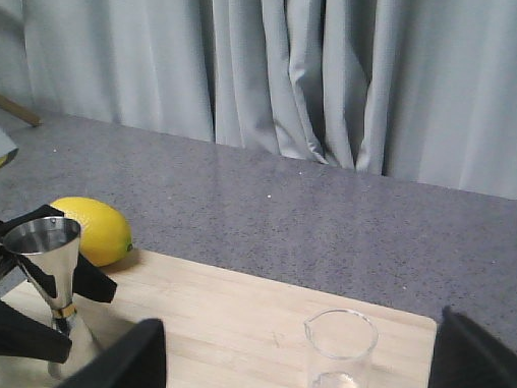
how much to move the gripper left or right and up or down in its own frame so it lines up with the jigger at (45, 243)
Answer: 176 mm left / 67 mm down
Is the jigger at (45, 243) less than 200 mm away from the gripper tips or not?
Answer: no
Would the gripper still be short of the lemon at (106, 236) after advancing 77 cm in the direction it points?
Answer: no
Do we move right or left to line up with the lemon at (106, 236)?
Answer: left
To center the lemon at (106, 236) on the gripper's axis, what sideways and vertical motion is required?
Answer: 180 mm left / 108 mm down
